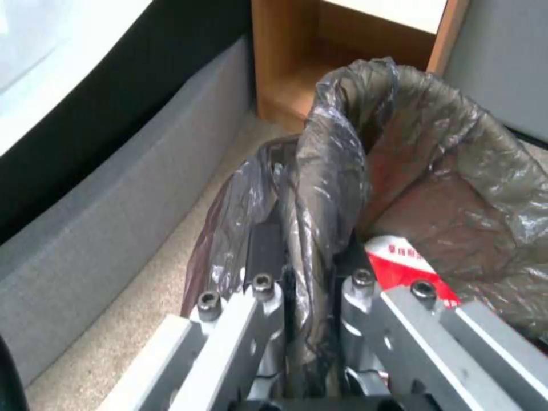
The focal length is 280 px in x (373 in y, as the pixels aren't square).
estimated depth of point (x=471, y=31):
0.683 m
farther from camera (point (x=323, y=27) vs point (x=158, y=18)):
Point (x=323, y=27)
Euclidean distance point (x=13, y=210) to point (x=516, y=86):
1.018 m
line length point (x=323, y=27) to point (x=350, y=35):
0.093 m
